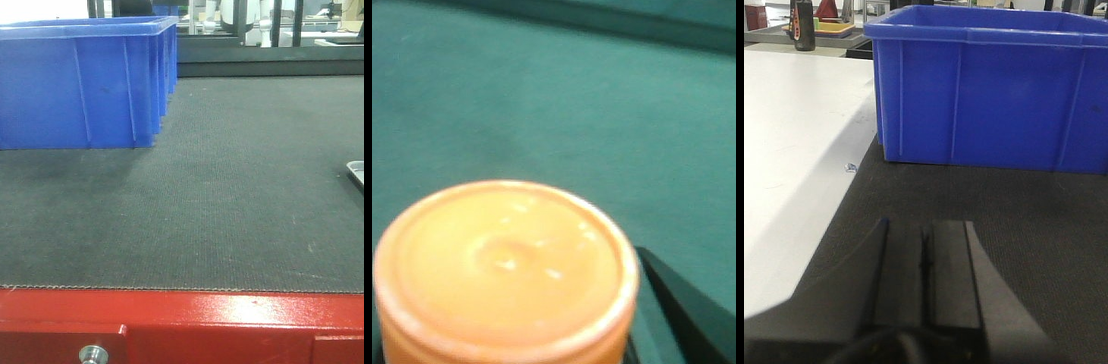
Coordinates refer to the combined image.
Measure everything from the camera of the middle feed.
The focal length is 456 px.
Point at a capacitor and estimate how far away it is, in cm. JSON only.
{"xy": [505, 273], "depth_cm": 8.0}
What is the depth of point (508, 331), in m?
0.070
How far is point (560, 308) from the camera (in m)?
0.074
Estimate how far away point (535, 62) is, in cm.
64.7
